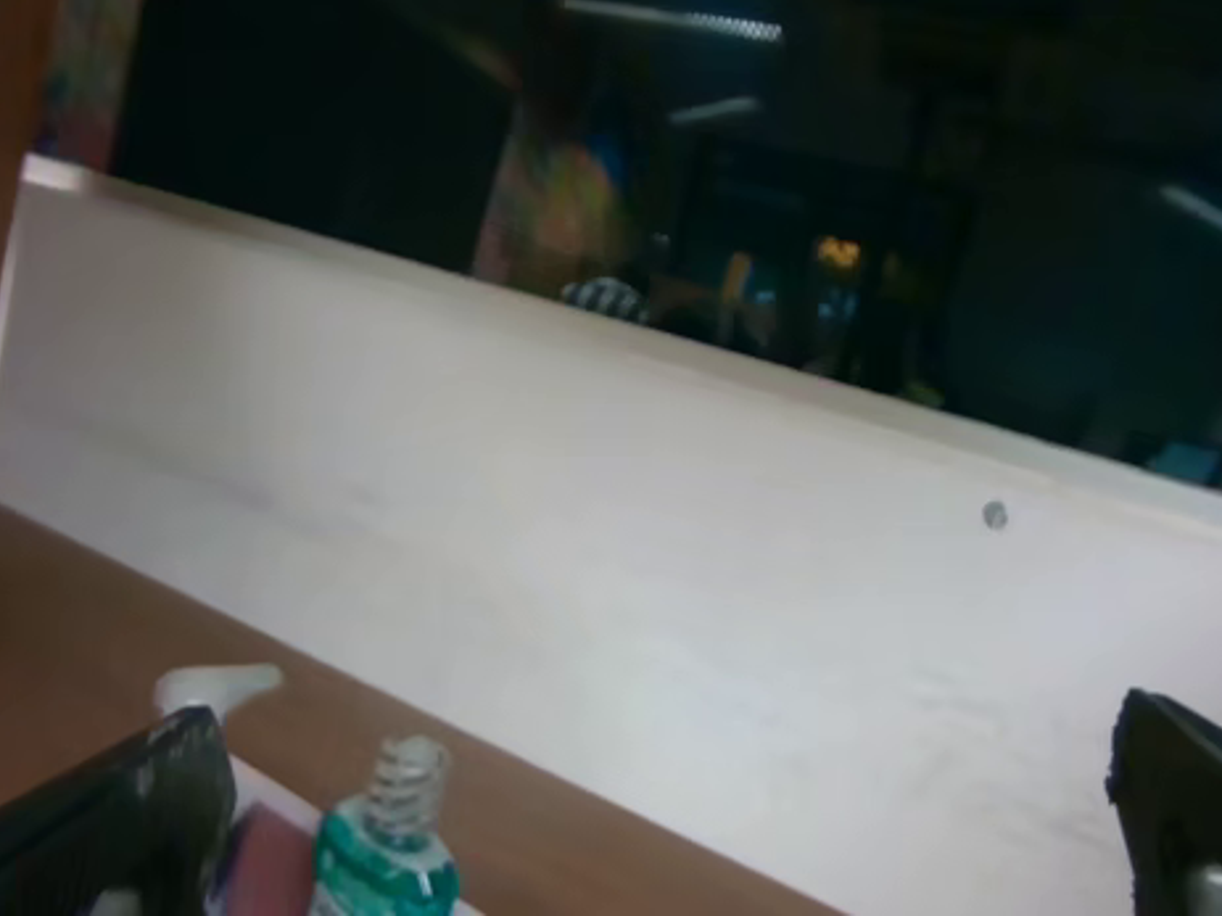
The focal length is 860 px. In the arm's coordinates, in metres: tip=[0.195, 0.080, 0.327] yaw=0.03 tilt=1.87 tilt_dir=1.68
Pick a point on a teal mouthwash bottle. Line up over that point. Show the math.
Teal mouthwash bottle: at (381, 853)
Where the gripper would land: below the image
Gap right in the image ≈ -0.062 m
Gap up in the image ≈ 0.269 m
Image right, in the arm's axes = (cos(yaw), sin(yaw)) = (cos(0.03), sin(0.03)) = (1.000, 0.030)
Image up, in the arm's axes = (-sin(yaw), cos(yaw)) = (-0.030, 1.000)
Move = gap right * image right + gap up * image up = -0.062 * (1.000, 0.030) + 0.269 * (-0.030, 1.000) = (-0.070, 0.267) m
Target = tip + move = (0.195, 0.080) + (-0.070, 0.267) = (0.125, 0.347) m
Length of the move = sqrt((-0.070)^2 + 0.267^2) = 0.276 m
Already lined up (within 0.02 m)? 0.276 >= 0.02, so no
